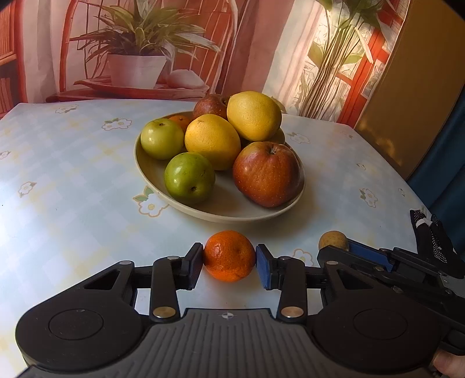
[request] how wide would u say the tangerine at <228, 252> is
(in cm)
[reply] 3.5 cm
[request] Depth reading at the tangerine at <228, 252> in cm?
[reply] 13.8 cm
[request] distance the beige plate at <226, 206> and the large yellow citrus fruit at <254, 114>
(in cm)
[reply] 9.7 cm
